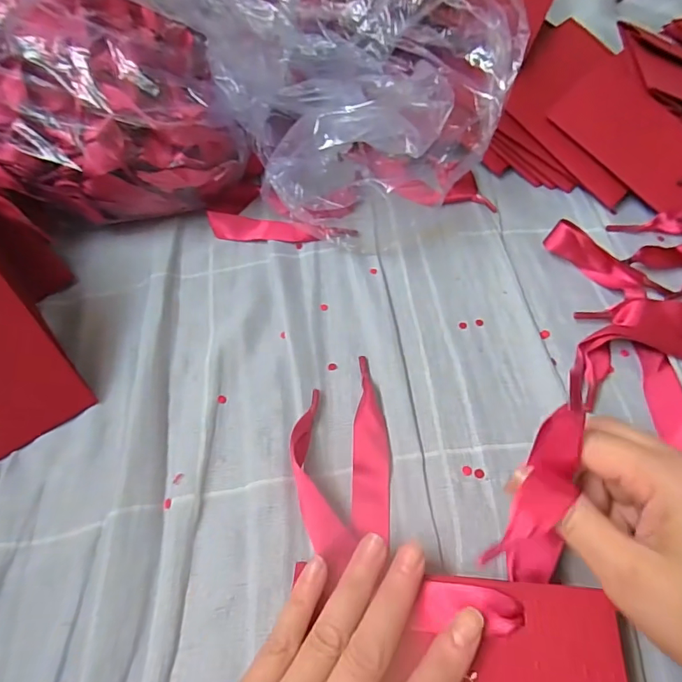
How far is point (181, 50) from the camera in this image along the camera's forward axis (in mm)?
353

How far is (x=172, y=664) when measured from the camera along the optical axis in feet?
0.676

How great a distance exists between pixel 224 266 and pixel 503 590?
10.71 inches

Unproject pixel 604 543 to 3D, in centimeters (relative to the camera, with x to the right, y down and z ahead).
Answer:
(10.2, 7.9, 17.4)

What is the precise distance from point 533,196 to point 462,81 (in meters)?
0.107

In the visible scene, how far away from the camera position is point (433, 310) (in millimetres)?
306

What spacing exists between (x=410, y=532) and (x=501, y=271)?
190 millimetres

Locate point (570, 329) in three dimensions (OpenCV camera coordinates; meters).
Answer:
(0.147, -0.007, 0.287)

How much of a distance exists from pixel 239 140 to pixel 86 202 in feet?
0.404

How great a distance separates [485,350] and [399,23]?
0.247 meters

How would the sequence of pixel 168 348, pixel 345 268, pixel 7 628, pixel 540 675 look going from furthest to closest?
pixel 345 268 → pixel 168 348 → pixel 7 628 → pixel 540 675

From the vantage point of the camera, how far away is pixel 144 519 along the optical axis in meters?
0.238

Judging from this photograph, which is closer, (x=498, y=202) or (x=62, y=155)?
(x=62, y=155)

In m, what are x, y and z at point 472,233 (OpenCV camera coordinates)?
(0.101, -0.082, 0.342)

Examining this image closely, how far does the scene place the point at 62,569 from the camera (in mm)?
230

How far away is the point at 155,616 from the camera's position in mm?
216

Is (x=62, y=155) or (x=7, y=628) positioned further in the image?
(x=62, y=155)

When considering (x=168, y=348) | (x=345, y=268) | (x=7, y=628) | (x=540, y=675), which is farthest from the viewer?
(x=345, y=268)

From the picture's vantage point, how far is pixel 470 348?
289 millimetres

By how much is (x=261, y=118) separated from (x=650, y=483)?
0.319m

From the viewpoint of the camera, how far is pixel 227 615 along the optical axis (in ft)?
0.704

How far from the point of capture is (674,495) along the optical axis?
0.165 meters

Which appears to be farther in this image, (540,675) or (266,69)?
(266,69)
